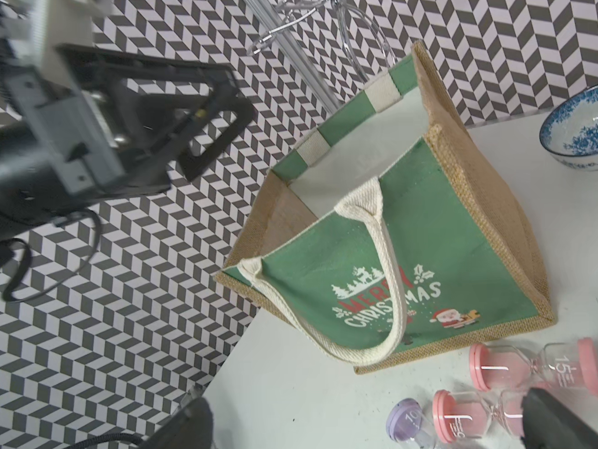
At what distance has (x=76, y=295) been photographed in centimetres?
63.9

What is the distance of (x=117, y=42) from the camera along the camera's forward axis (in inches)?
25.07

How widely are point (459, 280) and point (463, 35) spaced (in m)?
0.44

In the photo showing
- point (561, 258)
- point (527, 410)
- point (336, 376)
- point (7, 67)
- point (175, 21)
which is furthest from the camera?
point (175, 21)

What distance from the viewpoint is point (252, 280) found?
269mm

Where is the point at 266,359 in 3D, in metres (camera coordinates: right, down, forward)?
(-0.056, 0.239, 0.584)

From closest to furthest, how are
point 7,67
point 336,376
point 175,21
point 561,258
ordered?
1. point 7,67
2. point 561,258
3. point 336,376
4. point 175,21

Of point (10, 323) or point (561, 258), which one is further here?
point (10, 323)

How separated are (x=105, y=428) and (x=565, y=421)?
83.3 cm

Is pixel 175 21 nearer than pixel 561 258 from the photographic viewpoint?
No

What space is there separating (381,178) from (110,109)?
158 millimetres

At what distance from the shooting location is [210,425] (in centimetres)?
9.7

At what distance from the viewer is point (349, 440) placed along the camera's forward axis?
0.36 metres

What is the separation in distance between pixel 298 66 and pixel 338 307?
65.7 centimetres

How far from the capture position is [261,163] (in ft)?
2.56

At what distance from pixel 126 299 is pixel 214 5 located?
603mm

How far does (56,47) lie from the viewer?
0.568 ft

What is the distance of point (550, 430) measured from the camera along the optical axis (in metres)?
0.07

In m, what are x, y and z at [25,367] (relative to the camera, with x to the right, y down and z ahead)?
(-0.474, 0.237, 0.616)

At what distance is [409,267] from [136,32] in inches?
26.42

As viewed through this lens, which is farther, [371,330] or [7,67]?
[371,330]

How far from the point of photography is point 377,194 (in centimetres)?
20.2

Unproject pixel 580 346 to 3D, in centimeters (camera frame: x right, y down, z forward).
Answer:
(23.0, 9.3, 21.3)
